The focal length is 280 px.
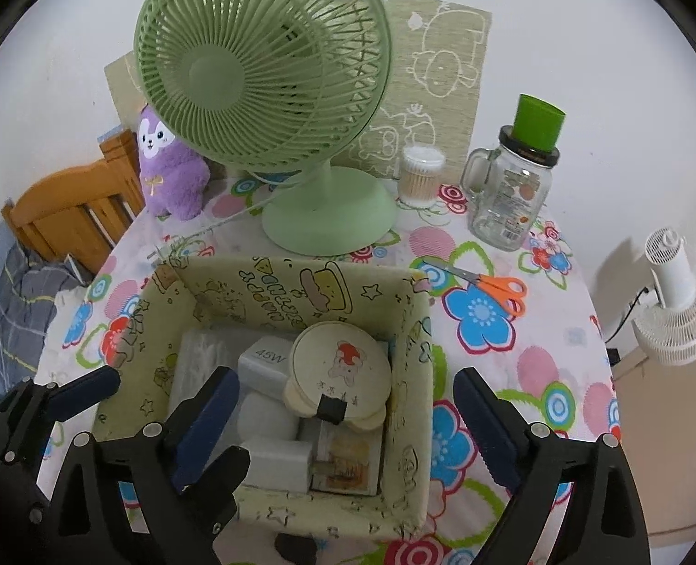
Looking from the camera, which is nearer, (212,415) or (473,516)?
(212,415)

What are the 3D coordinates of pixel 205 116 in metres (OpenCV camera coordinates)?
(-0.101, -0.120, 0.159)

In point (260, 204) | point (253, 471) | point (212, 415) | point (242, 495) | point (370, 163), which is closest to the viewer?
point (212, 415)

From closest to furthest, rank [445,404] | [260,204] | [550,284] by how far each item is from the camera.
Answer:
[445,404] → [550,284] → [260,204]

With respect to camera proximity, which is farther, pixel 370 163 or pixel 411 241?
pixel 370 163

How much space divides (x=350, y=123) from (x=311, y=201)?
168 mm

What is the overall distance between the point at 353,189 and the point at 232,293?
0.713 feet

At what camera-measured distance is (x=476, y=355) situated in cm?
23.6

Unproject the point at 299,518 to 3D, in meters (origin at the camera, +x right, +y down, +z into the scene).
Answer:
(-0.021, 0.103, 0.090)

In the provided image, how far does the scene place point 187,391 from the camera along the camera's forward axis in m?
0.163

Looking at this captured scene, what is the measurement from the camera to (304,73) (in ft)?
0.428

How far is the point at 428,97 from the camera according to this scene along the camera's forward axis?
0.313 meters

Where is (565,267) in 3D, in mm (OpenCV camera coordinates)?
(293, -23, 300)

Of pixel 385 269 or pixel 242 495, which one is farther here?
pixel 385 269

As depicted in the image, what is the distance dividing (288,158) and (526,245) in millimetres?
312

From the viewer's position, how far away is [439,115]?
0.331m

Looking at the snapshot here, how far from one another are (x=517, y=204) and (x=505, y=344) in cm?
14.9

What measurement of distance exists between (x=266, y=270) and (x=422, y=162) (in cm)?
23.8

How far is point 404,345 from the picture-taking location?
16.7 centimetres

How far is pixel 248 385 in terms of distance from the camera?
7.63 inches

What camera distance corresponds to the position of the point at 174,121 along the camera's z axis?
0.592 feet

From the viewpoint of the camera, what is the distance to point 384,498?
13.0cm

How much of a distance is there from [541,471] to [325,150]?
225 millimetres
